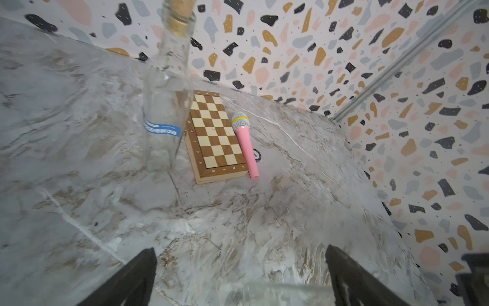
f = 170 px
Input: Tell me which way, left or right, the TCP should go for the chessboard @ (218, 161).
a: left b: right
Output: a: left
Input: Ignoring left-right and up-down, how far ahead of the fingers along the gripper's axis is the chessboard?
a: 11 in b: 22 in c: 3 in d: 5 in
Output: a: 11 in
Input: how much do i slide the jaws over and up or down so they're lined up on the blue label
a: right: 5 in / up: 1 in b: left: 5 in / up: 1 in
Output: b: left: 5 in / up: 1 in
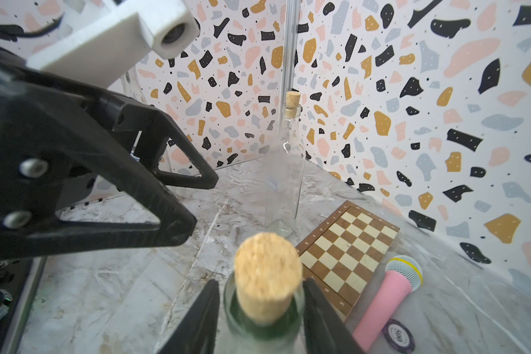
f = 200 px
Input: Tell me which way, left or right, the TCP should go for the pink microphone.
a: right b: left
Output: a: right
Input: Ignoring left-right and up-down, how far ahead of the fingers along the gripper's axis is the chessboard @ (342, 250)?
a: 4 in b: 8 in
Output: b: 8 in
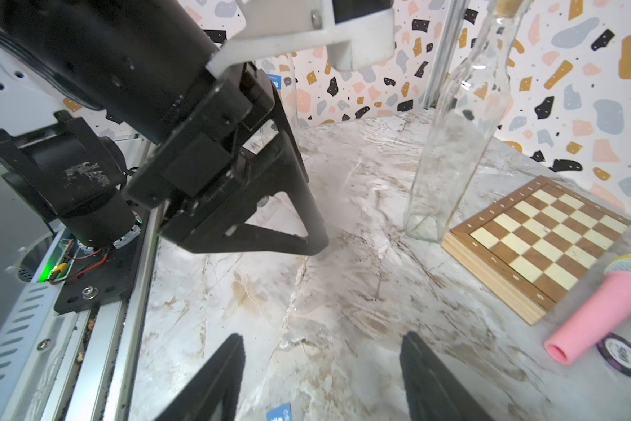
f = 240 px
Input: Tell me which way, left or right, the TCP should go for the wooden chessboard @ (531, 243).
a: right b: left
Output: a: right
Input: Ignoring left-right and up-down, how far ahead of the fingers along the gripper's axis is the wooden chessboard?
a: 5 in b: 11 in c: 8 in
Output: c: 8 in
